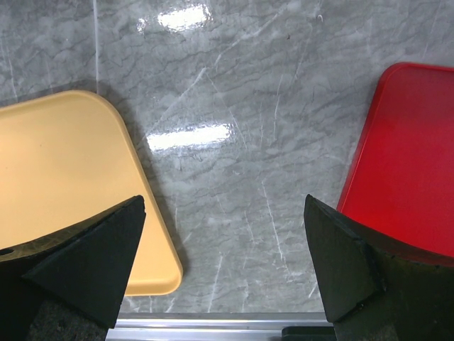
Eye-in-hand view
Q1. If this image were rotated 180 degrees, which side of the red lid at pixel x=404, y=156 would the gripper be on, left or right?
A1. right

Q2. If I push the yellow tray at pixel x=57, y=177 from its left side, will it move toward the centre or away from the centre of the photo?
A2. toward the centre

